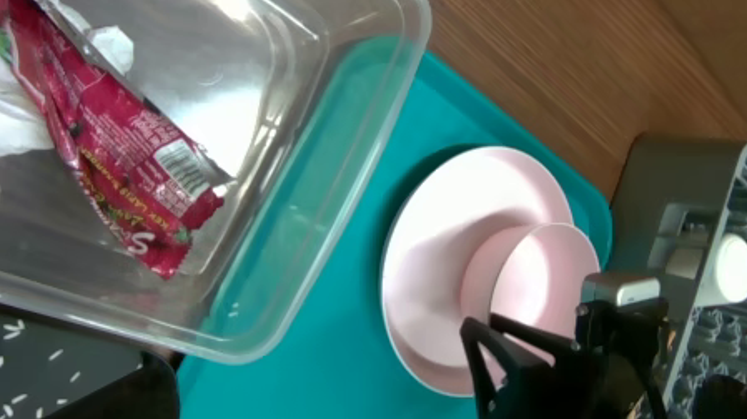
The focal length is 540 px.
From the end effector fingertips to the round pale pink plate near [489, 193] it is 32.4 cm.
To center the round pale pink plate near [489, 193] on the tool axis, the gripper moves 3.9 cm to the right and 10.2 cm down.
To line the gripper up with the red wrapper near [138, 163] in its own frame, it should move 14.4 cm to the left and 2.4 cm down.
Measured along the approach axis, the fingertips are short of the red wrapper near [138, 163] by 17.0 cm.
